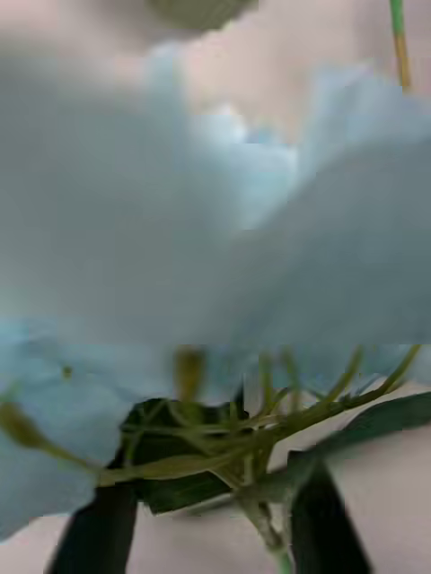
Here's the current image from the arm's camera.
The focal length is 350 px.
[request] Tell me the distance from the viewpoint to the surface at column 21, row 548. In centimeters, please. Return JSON.
[reply] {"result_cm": 12.1}
[request] In this picture, how far from the camera is the surface at column 294, row 63? In centimeters, please. Return JSON.
[reply] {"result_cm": 12.7}
[request] Work out how far the surface at column 208, row 79 is from the surface at column 19, row 27. In centimeters, please. Return JSON.
[reply] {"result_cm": 7.0}
[request] How far is the surface at column 380, row 552 from where the picture was taken? In centimeters, please. Return JSON.
[reply] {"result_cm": 12.4}
[request] Let me know the depth of the surface at column 382, row 500. In centimeters, please. Return JSON.
[reply] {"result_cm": 12.5}
[request] Compute the norm of the vector from the surface at column 382, row 500 to the surface at column 294, row 63. In centimeters, please. Return JSON.
[reply] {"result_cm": 16.2}
[request] From the surface at column 21, row 548, how far is the surface at column 407, row 31? In centimeters, please. Return JSON.
[reply] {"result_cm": 23.1}
[request] Estimate depth: the surface at column 407, row 31. In centimeters, please. Return JSON.
[reply] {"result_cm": 12.8}
